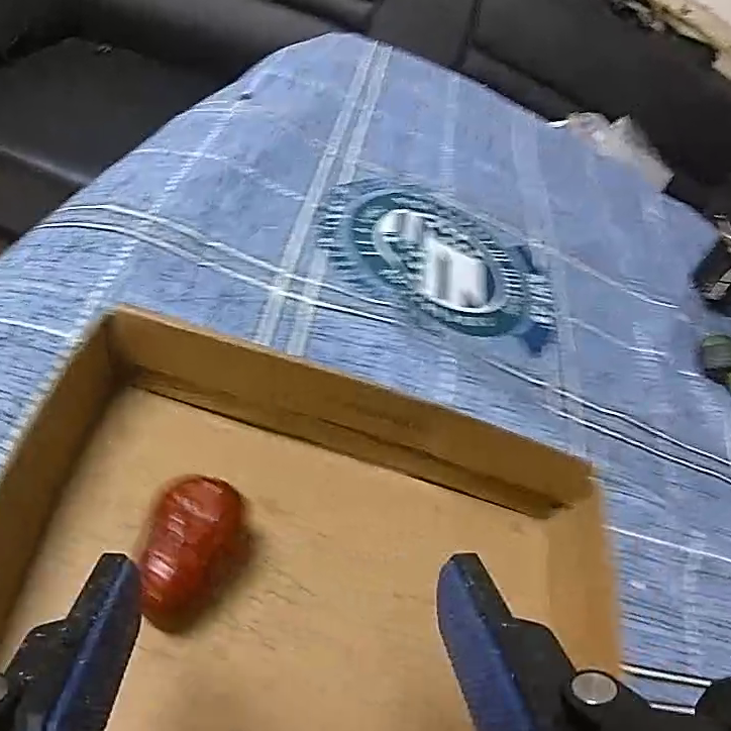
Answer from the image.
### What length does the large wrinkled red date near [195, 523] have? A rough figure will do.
5 cm

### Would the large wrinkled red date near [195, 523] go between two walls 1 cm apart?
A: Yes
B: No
B

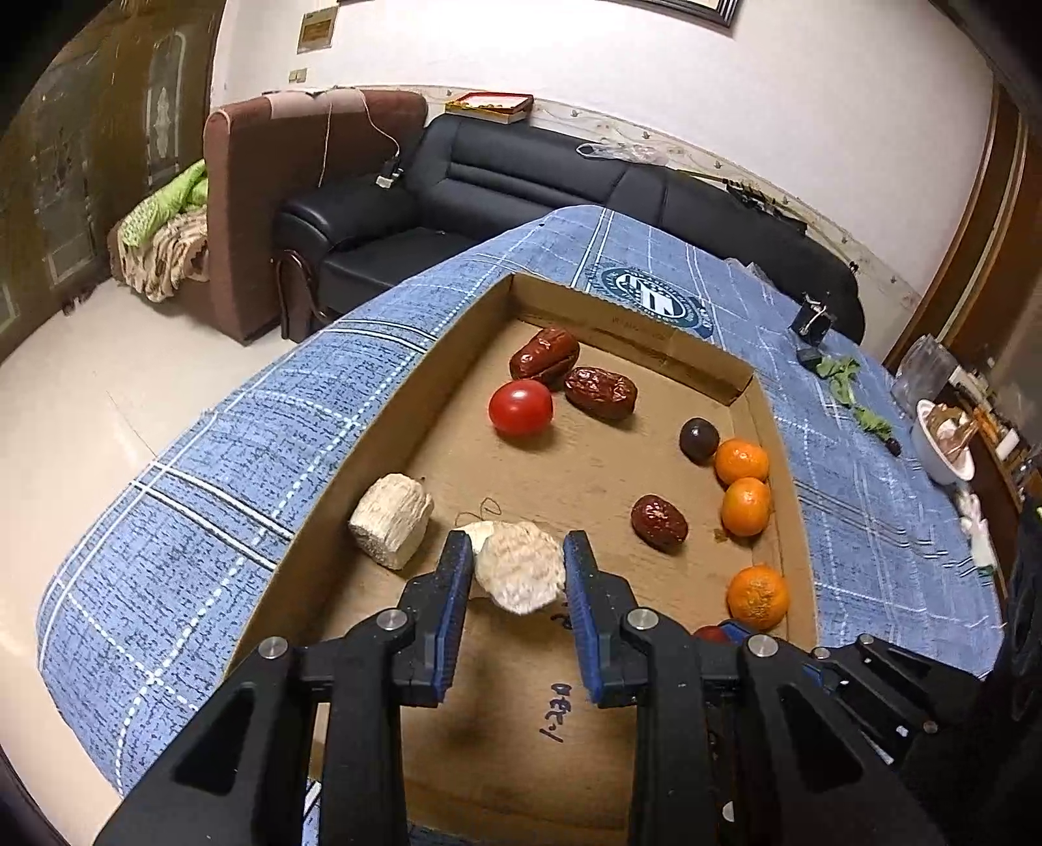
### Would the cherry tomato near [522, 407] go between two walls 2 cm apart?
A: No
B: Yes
A

